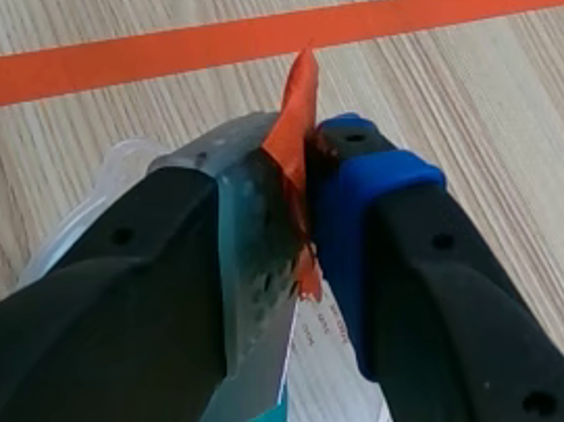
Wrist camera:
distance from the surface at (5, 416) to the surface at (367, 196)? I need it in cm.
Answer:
Approximately 5.0 centimetres.
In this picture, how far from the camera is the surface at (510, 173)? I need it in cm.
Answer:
Approximately 36.4 centimetres.
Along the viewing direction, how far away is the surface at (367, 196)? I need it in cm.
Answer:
Approximately 10.1 centimetres.
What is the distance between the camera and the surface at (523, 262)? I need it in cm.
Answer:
Approximately 34.7 centimetres.
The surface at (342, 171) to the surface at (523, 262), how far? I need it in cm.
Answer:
Approximately 26.1 centimetres.
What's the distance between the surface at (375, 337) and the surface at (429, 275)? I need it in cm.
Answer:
Approximately 2.5 centimetres.
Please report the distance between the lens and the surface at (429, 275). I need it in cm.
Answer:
Approximately 8.3 centimetres.
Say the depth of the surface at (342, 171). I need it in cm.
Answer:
Approximately 10.7 centimetres.
